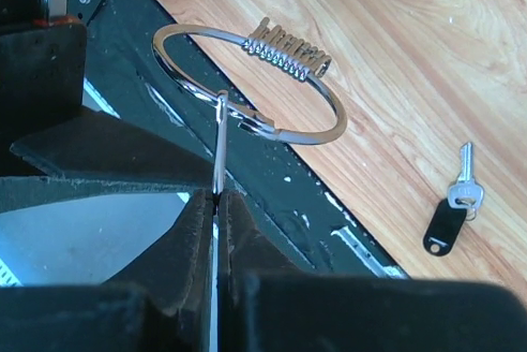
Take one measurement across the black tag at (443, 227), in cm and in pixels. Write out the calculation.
True size ~ 3.9 cm
Edges: (432, 253), (453, 208)
Apparent size = sqrt((453 - 432)**2 + (253 - 208)**2) = 50 px
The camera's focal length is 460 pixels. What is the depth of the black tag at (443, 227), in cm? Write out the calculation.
Distance = focal length * true size / apparent size = 460 * 3.9 / 50 = 35.9 cm
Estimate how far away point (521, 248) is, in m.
0.352
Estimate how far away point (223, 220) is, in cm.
10.8
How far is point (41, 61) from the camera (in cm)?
18.0
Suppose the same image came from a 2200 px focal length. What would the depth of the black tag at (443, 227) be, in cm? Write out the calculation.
Distance = focal length * true size / apparent size = 2200 * 3.9 / 50 = 171.6 cm
